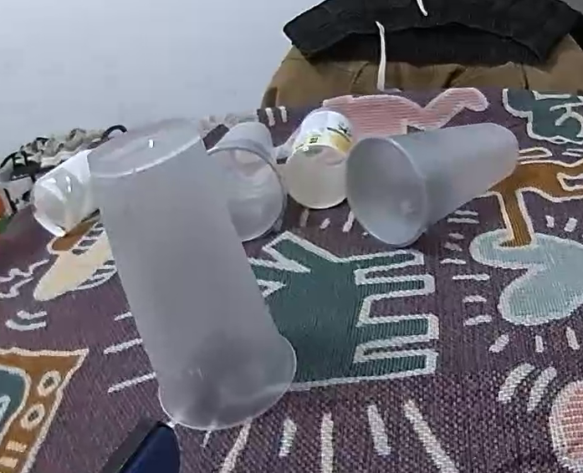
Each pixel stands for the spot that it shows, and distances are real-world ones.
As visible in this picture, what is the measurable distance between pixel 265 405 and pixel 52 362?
0.18 metres

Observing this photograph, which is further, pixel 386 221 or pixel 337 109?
pixel 337 109

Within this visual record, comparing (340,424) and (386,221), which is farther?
(386,221)

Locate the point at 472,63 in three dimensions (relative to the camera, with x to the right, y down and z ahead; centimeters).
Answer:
(26.7, -27.2, 72.8)

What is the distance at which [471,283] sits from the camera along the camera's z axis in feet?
1.07

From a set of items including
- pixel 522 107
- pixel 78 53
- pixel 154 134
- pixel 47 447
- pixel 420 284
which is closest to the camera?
pixel 154 134

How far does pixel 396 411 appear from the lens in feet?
0.82

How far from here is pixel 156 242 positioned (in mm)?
229

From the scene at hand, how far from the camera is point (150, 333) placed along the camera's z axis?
256mm

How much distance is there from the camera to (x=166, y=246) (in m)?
0.23

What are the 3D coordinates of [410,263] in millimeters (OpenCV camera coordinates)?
(84, 19, 361)

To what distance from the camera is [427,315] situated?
30.8cm

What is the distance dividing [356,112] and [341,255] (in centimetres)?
27.1

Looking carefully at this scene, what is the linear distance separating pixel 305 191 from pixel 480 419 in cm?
27.4

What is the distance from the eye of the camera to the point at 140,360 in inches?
13.06

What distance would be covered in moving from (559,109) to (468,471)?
480 millimetres

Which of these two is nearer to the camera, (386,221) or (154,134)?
(154,134)

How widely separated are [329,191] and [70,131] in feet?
6.52

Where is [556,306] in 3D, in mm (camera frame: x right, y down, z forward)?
(162, 42, 285)

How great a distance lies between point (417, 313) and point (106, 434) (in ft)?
0.67

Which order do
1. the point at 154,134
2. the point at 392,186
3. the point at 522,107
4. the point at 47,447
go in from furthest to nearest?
1. the point at 522,107
2. the point at 392,186
3. the point at 47,447
4. the point at 154,134

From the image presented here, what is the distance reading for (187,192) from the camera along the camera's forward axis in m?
0.23

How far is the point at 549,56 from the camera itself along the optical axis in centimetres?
63.9
